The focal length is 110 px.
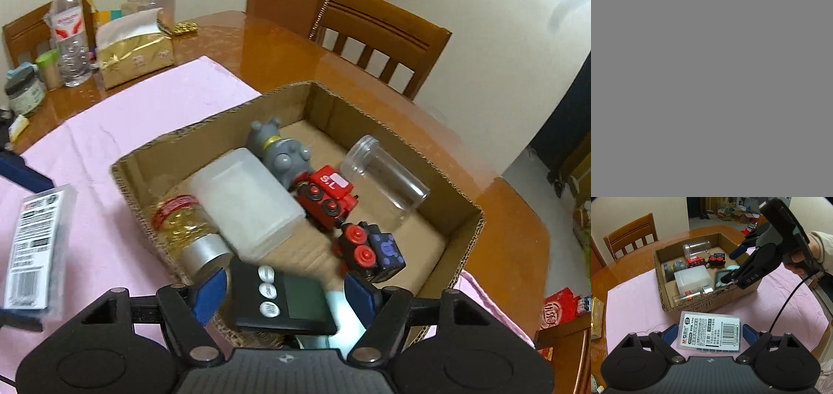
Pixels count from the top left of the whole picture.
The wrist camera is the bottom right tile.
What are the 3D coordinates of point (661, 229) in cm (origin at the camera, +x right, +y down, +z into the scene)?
(-87.5, -123.6, 157.8)

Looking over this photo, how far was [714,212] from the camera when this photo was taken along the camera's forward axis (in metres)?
2.86

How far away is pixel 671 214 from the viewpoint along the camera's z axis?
1440mm

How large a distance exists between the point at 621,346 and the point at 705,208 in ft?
13.00

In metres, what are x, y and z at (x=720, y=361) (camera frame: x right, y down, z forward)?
(0.006, 0.038, 0.060)

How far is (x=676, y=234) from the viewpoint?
1.722ft

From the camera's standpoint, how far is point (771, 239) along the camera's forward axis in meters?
0.13

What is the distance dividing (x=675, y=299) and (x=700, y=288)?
61 mm

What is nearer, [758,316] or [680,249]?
[758,316]

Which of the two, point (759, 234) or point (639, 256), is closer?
point (759, 234)

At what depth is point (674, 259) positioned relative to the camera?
0.37 metres

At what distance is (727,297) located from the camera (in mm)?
261

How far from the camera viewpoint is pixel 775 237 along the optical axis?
0.12 meters

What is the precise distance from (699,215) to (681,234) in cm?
329.5

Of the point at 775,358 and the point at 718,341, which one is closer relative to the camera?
the point at 775,358

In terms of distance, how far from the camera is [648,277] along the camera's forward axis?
345 millimetres

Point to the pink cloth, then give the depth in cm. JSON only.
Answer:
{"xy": [636, 294], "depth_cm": 30.6}

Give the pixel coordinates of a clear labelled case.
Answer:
[710, 332]

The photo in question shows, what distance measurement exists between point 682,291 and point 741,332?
0.542 feet
